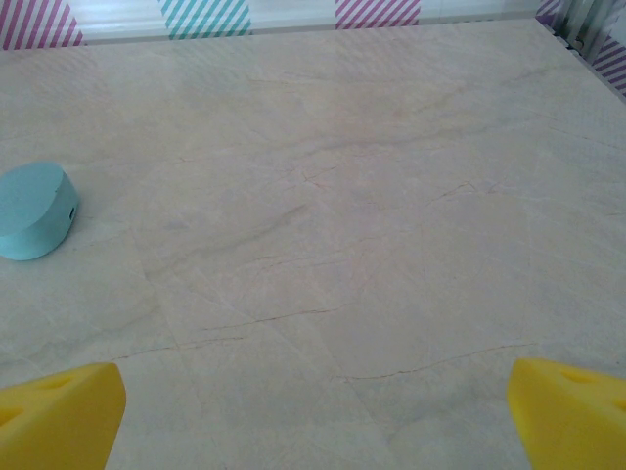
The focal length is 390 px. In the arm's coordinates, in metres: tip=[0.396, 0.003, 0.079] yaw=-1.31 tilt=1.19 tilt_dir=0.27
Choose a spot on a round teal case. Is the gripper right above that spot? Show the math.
Round teal case: at (37, 193)
Where the gripper would land: (319, 451)
Error right in the picture ≈ -0.149 m
Error up in the picture ≈ 0.120 m
Picture right, in the arm's axes = (cos(yaw), sin(yaw)) = (cos(-1.31), sin(-1.31)) = (0.258, -0.966)
Picture up, in the arm's axes = (-sin(yaw), cos(yaw)) = (0.966, 0.258)
Move = error right × picture right + error up × picture up = -0.149 × (0.258, -0.966) + 0.120 × (0.966, 0.258) = (0.077, 0.175) m
New position = tip + move = (0.396, 0.003) + (0.077, 0.175) = (0.473, 0.178) m
Distance to move = √(0.077² + 0.175²) = 0.191 m
Lined up (within 0.02 m)? 0.191 ≥ 0.02, so no
